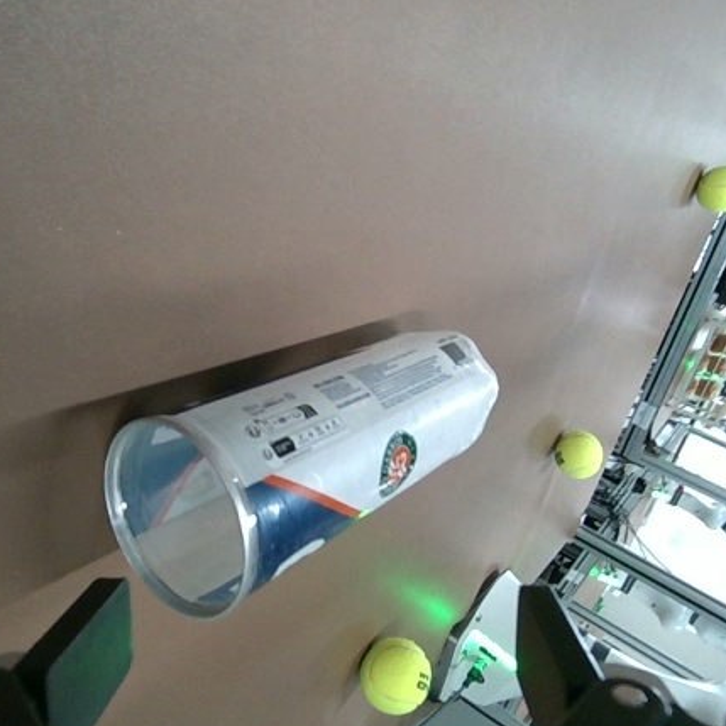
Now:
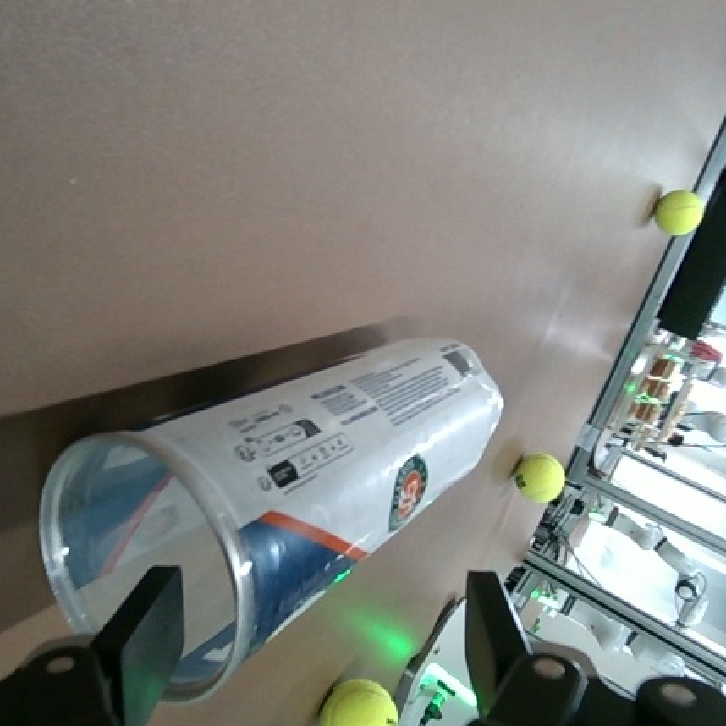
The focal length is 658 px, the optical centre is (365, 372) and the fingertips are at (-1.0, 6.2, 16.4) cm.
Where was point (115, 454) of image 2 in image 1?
[160, 433]
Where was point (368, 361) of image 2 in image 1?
[369, 353]
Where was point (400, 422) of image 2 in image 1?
[390, 405]
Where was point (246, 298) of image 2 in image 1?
[261, 306]
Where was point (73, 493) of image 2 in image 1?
[129, 462]
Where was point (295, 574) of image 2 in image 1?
[292, 524]
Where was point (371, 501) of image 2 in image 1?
[361, 469]
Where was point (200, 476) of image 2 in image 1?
[217, 449]
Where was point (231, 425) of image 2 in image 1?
[244, 410]
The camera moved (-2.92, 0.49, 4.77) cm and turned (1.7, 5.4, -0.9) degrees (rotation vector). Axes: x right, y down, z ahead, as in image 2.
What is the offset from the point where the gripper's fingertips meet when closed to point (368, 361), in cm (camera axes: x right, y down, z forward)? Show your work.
Match in image 1: (369, 353)
Lens distortion: small
Corrected for the turn = (369, 353) rotated by (-1.7, -5.4, 0.9) degrees = (307, 372)
Disparity in x = 307 - 368 = -61 px
Pixels from centre = 307 - 365 = -58 px
Depth = (focal length × move right - pixels from centre × move ahead) / disparity = (658 × (-2.92) - (-58) × 4.77) / (-61) = (-1921.36 - (-276.66)) / (-61) = -1644.7 / (-61) = 27.0 cm
Right of the camera = (x - centre x) × depth / focal length = (368 - 365) × 27.0 / 658 = 0.1 cm
Down from the camera = (y - centre y) × depth / focal length = (361 - 372) × 27.0 / 658 = -0.5 cm
Offset = (right, down, depth) - fingertips = (0.1, -0.5, 27.0) - (-1.0, 6.2, 16.4) = (1.1, -6.7, 10.6) cm
Between the fingers? no
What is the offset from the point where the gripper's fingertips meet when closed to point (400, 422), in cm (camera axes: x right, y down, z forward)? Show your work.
Match in image 1: (390, 405)
Lens distortion: small
Corrected for the turn = (390, 405) rotated by (-1.7, -5.4, 0.9) degrees = (327, 425)
Disparity in x = 327 - 400 = -73 px
Pixels from centre = 327 - 365 = -38 px
Depth = (focal length × move right - pixels from centre × move ahead) / disparity = (658 × (-2.92) - (-38) × 4.77) / (-73) = (-1921.36 - (-181.26)) / (-73) = -1740.1 / (-73) = 23.8 cm
Right of the camera = (x - centre x) × depth / focal length = (400 - 365) × 23.8 / 658 = 1.3 cm
Down from the camera = (y - centre y) × depth / focal length = (422 - 372) × 23.8 / 658 = 1.8 cm
Offset = (right, down, depth) - fingertips = (1.3, 1.8, 23.8) - (-1.0, 6.2, 16.4) = (2.3, -4.4, 7.4) cm
Between the fingers? no
